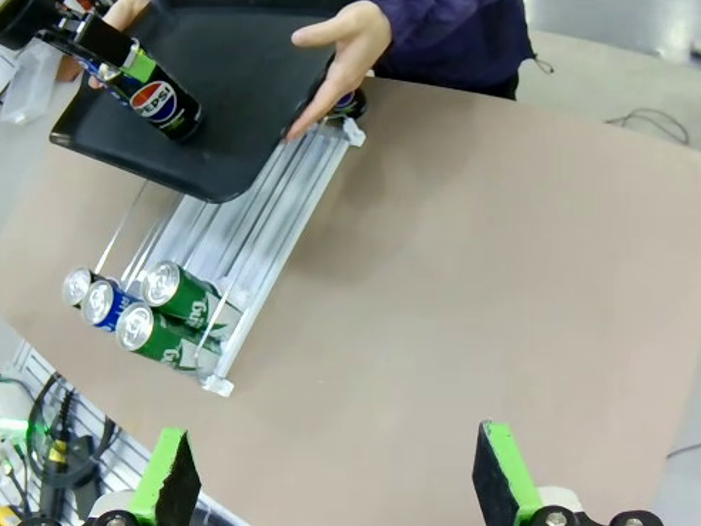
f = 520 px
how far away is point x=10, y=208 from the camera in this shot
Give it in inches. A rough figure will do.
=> 98 inches.
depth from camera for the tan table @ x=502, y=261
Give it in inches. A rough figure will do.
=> 21 inches.
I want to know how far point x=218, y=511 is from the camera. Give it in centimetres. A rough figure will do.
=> 68 centimetres.
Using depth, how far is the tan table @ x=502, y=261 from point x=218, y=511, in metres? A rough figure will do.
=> 0.53 metres.
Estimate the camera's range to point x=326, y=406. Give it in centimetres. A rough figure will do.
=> 54 centimetres.
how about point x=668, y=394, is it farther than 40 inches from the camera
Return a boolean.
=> False
